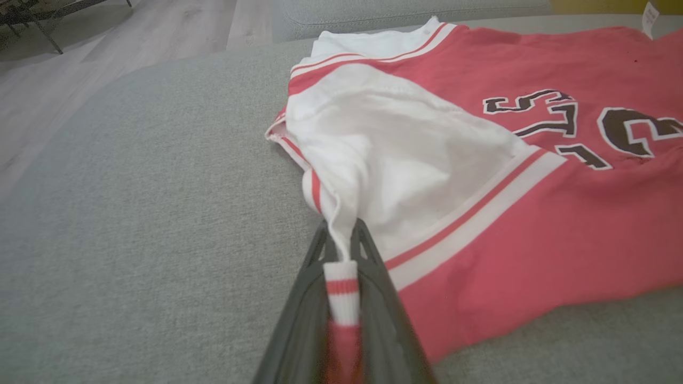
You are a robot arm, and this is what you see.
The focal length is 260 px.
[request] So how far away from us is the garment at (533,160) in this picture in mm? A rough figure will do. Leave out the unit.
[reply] 133
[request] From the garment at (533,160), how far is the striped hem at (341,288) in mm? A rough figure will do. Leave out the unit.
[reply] 125
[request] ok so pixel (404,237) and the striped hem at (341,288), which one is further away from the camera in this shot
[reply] pixel (404,237)
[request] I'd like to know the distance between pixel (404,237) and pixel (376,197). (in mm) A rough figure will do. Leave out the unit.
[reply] 23
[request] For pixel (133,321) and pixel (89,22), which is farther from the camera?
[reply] pixel (89,22)
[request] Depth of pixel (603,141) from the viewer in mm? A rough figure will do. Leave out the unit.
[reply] 161
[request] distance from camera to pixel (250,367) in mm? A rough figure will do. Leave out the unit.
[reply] 109
